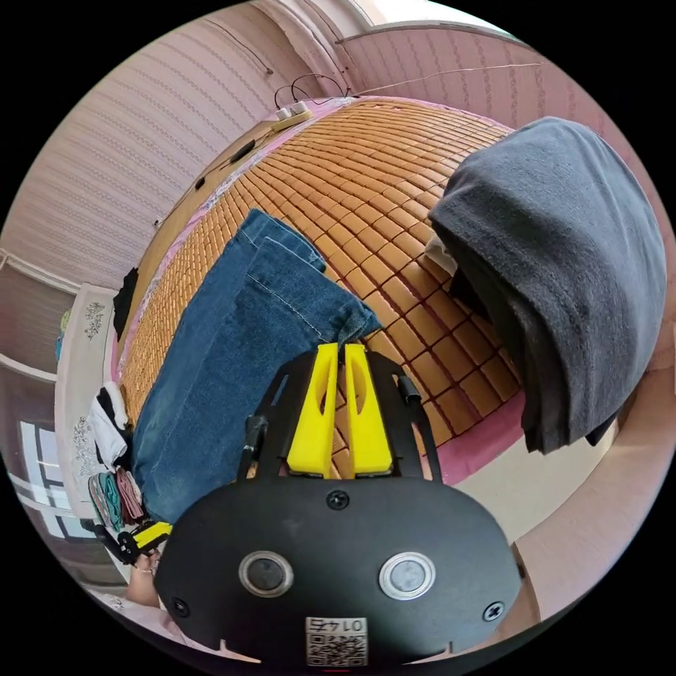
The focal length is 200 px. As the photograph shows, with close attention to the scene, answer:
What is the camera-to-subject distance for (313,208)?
27.7cm

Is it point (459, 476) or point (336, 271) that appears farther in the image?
point (336, 271)

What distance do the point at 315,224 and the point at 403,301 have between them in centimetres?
18.5

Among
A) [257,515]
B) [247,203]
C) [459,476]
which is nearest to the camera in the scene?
[257,515]

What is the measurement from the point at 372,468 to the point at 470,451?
14.8 cm

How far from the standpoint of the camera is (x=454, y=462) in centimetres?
14.6

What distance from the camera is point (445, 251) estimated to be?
0.486ft

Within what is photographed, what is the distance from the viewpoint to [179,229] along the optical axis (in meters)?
0.645

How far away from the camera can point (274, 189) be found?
0.346m

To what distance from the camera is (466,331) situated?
0.161m

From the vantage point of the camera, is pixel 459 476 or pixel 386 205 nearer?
pixel 459 476

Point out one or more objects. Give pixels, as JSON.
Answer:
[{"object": "jeans", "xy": [232, 352]}]

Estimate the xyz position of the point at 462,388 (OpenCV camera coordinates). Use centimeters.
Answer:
(11.0, 3.8, 15.3)

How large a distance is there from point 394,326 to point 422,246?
98mm

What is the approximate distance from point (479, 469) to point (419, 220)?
0.277m

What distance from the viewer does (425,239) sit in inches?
7.57

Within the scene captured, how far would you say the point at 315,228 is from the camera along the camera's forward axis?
261mm

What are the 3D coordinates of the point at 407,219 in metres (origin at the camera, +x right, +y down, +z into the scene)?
(0.083, -0.154, 0.206)
